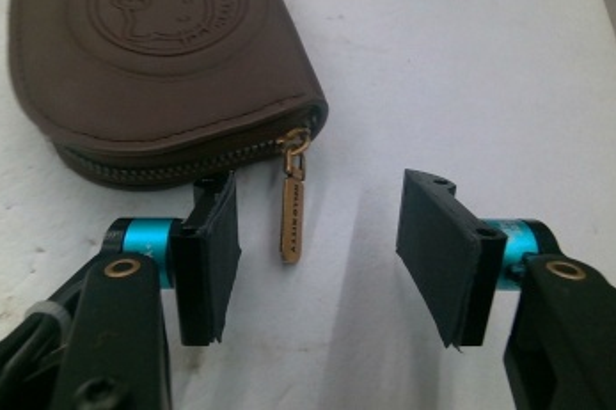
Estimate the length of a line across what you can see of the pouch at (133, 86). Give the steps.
Physical span ≈ 8.3 cm
Opposite edges: (15, 86), (318, 86)
Span in pixels = 318 - 15 = 303 px
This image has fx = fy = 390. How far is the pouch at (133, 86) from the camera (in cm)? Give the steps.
Depth = focal length × physical span / span in pixels = 390 × 8.3 / 303 = 10.7 cm
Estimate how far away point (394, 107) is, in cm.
14.2
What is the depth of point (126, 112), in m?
0.101
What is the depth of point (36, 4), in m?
0.116
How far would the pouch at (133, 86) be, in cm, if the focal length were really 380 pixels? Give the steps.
Depth = focal length × physical span / span in pixels = 380 × 8.3 / 303 = 10.4 cm
